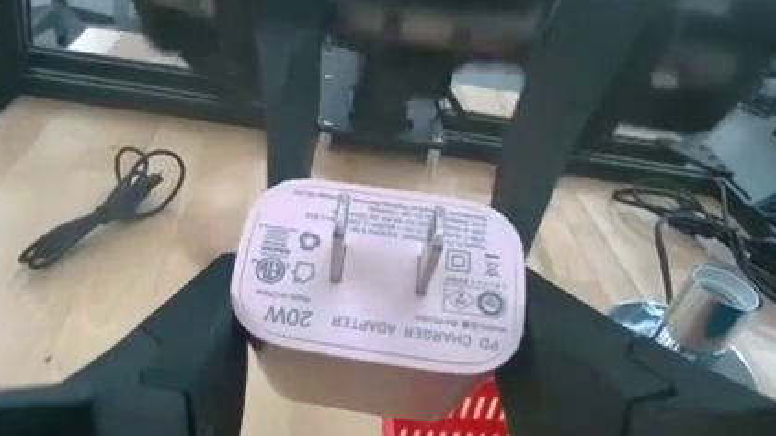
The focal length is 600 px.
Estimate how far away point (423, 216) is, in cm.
9.2
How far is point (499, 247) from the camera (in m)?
0.090
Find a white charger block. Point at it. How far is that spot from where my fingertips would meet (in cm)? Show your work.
Where the fingertips would meet: pixel (381, 297), depth ≈ 10.9 cm
White charger block: pixel (381, 298), depth ≈ 8.4 cm
Forward = object depth − fingertip depth = 8.4 − 10.9 = -2.5 cm
Right of the fingertips ≈ -0.2 cm
Down from the fingertips ≈ -0.4 cm
Distance = √(forward² + right² + down²) = √((-2.5)² + (-0.2)² + (-0.4)²) = 2.5 cm
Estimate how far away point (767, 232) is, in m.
0.534
